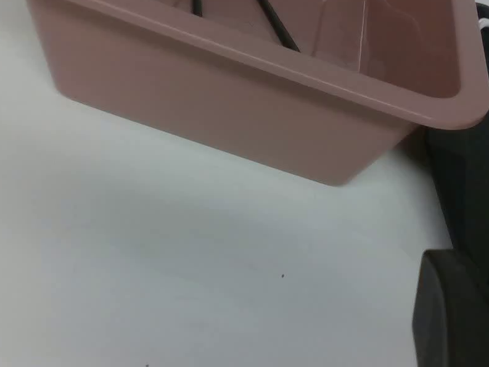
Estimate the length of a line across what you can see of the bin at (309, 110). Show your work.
Real span ~ 20.1 cm
Edge pixels: (45, 53), (482, 53)
Apparent span = 482 - 45 = 437 px
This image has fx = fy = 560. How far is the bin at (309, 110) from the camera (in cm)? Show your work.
Depth = focal length * real span / apparent span = 560 * 20.1 / 437 = 25.8 cm
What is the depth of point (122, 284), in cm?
22.9
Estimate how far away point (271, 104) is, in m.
0.247
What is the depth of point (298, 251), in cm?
26.5
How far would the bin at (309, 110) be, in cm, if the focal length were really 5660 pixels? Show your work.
Depth = focal length * real span / apparent span = 5660 * 20.1 / 437 = 260.3 cm
